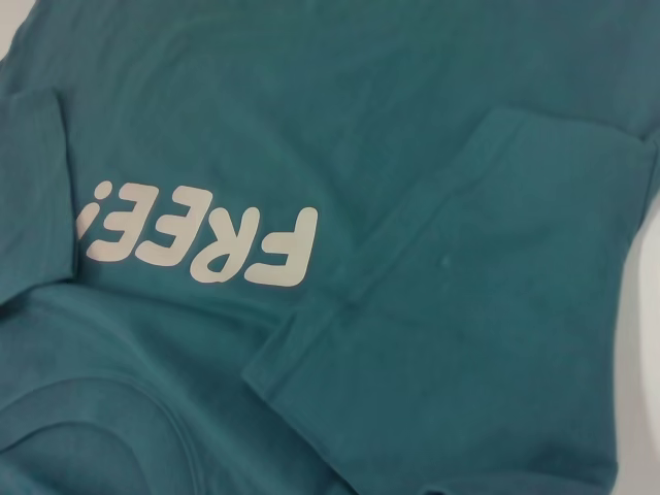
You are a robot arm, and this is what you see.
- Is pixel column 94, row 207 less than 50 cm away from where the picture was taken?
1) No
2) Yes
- 2
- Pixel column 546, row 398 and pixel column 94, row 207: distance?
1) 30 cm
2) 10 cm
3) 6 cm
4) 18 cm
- 1
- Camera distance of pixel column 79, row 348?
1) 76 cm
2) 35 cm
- 2
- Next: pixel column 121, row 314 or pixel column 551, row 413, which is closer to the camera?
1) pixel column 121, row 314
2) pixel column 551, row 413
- 2
